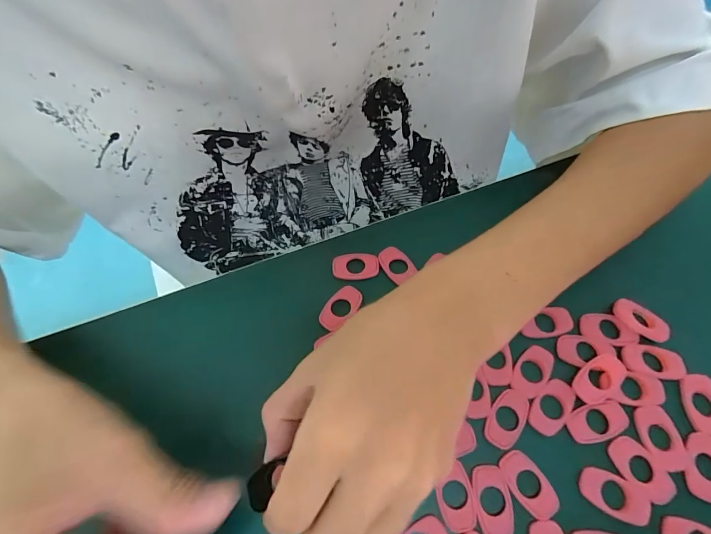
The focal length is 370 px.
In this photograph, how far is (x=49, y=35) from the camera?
176 millimetres

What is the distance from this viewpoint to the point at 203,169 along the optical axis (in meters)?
0.27

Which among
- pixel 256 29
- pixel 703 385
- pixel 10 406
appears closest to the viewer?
pixel 10 406

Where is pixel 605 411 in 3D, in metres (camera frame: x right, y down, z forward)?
(0.140, 0.081, 0.207)

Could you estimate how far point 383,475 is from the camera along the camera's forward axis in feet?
0.41

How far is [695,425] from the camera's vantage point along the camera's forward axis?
202mm

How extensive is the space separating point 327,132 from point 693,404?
27.6 cm

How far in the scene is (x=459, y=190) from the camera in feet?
0.98

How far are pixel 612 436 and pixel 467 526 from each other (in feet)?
0.31

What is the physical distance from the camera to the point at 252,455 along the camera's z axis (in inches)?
9.88

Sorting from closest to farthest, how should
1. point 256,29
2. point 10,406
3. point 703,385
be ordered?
point 10,406 → point 256,29 → point 703,385

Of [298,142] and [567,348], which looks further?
[298,142]

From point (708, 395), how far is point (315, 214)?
299 millimetres

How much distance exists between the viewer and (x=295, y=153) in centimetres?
29.1

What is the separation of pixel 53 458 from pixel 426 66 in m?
0.28

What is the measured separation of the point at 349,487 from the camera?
12.7 cm

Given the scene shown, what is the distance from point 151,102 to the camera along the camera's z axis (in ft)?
0.74

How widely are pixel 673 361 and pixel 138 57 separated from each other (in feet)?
1.12

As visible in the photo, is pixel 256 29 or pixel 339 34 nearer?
pixel 256 29

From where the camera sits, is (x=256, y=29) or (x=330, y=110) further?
(x=330, y=110)

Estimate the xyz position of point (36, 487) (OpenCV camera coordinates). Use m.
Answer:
(-0.107, 0.074, 0.124)

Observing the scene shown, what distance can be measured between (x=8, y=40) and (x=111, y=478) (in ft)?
0.65

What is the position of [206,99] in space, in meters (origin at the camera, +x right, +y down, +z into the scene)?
(-0.095, -0.107, 0.236)
